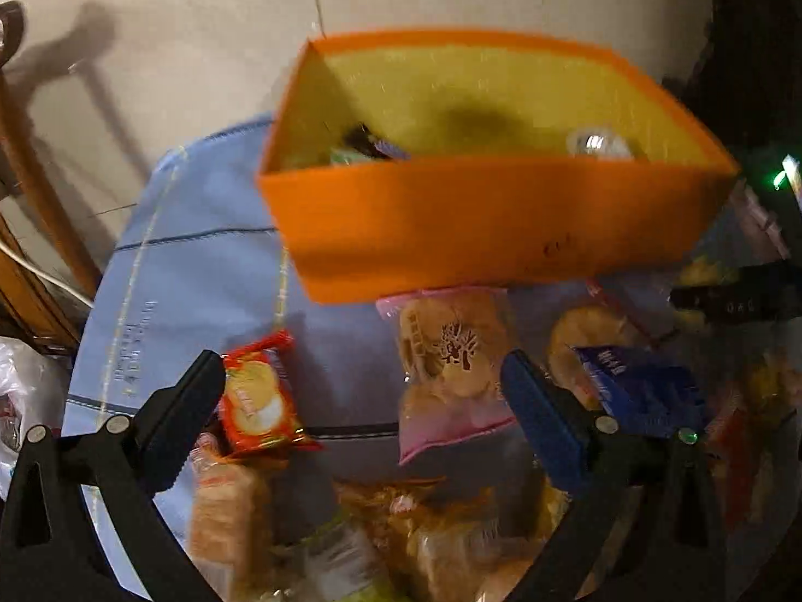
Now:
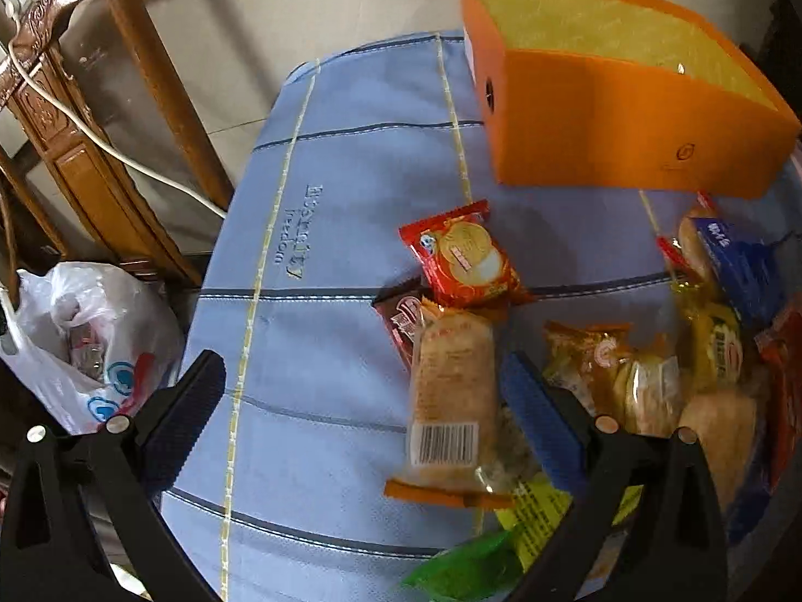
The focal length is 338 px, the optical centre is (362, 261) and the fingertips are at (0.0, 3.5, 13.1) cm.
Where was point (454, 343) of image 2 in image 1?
[222, 492]
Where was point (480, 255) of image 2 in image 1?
[263, 400]
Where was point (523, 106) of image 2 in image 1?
[304, 230]
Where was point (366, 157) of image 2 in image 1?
[198, 270]
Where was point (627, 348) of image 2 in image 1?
[427, 509]
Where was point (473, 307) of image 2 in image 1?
[251, 456]
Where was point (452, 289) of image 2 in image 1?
[234, 434]
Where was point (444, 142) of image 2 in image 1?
[271, 252]
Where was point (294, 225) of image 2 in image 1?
[131, 342]
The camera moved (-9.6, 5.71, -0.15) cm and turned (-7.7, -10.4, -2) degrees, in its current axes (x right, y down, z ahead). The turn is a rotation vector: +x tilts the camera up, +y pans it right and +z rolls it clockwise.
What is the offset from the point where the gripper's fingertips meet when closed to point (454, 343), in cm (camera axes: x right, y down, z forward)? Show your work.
Match in image 1: (222, 492)
Lens distortion: too large to triangulate
Depth ≈ 14.6 cm
Right of the camera ≈ 4.2 cm
Down from the camera ≈ 3.7 cm
From the fingertips = (right, down, depth) − fingertips = (4.2, 3.7, 14.6) − (0.0, 3.5, 13.1) = (4.2, 0.2, 1.5) cm
Is that point where the fingertips would close? maybe
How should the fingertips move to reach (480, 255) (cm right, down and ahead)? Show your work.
Match in image 1: (263, 400)
Lens distortion: too large to triangulate
Depth ≈ 19.2 cm
Right of the camera ≈ 7.0 cm
Down from the camera ≈ -0.3 cm
From the fingertips = (right, down, depth) − fingertips = (7.0, -0.3, 19.2) − (0.0, 3.5, 13.1) = (7.0, -3.8, 6.1) cm
Is that point where the fingertips would close? no
